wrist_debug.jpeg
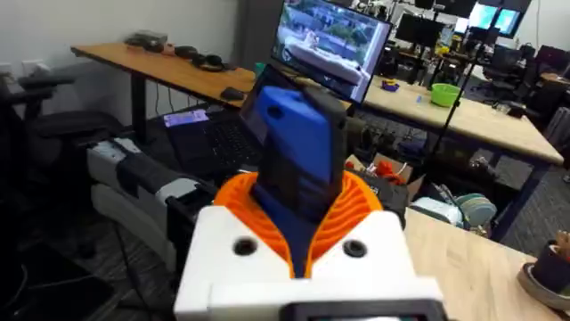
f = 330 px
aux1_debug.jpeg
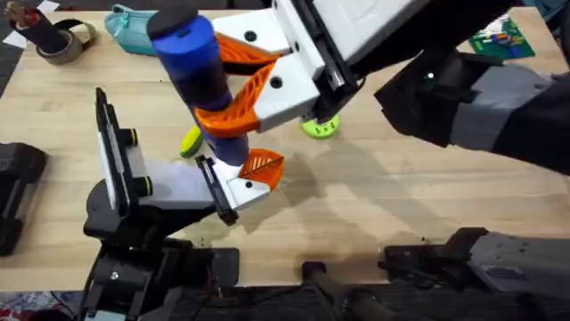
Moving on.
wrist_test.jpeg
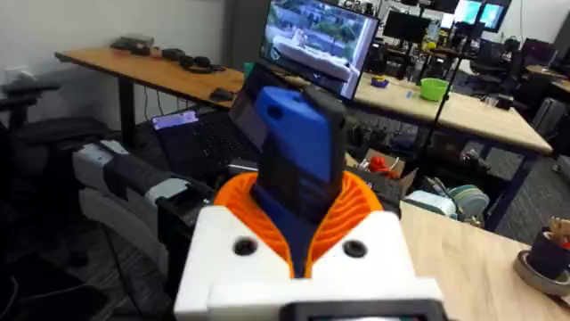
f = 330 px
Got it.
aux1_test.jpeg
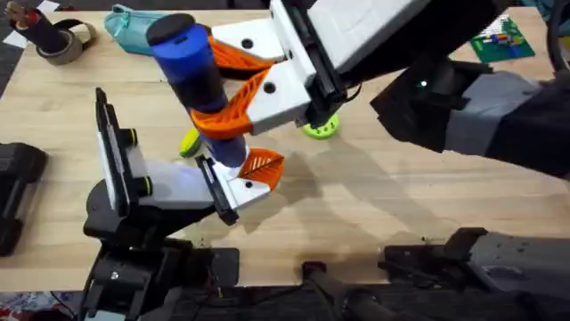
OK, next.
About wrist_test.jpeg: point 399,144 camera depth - 2.94 meters
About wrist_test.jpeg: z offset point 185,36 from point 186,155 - 1.97 meters
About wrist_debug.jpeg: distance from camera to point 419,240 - 0.75 meters
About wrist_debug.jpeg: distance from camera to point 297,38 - 1.63 meters
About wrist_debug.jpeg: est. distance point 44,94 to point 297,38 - 1.08 meters
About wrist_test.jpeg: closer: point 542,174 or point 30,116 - point 30,116
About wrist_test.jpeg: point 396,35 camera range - 4.91 meters
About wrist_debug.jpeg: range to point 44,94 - 1.07 meters
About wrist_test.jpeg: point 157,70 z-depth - 1.86 meters
